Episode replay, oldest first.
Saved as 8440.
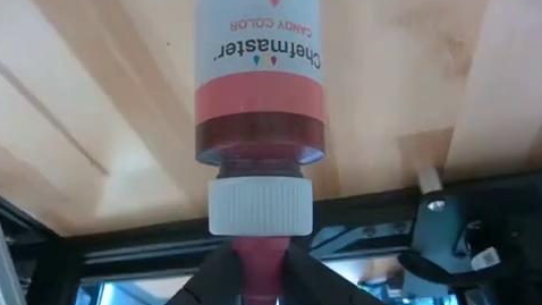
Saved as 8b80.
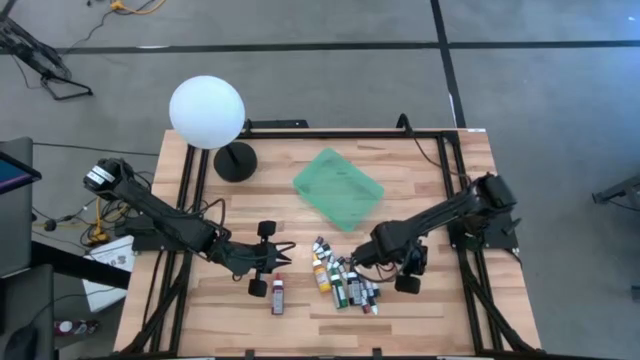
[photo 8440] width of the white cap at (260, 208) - 0.015 meters.
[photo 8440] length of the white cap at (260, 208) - 0.027 meters.
